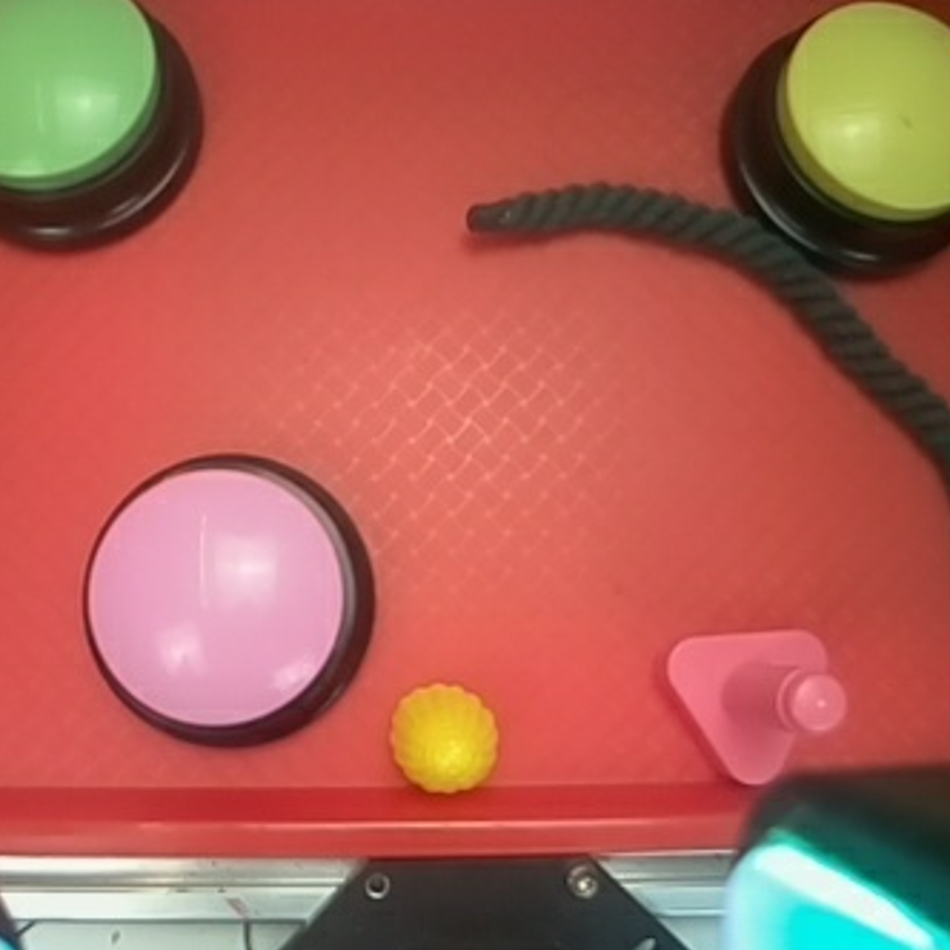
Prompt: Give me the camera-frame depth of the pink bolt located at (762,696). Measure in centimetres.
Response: It's roughly 27.1 cm from the lens.

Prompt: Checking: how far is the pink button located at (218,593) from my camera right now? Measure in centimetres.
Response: That's 25.5 cm.

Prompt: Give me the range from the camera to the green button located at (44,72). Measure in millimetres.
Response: Close to 265 mm.

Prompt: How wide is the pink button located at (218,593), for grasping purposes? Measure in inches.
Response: Somewhere near 3.1 in.

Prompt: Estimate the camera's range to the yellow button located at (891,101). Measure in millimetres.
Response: The camera is 268 mm from the yellow button located at (891,101).

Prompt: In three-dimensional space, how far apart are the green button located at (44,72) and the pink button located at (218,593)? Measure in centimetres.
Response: Roughly 16.0 cm in a straight line.

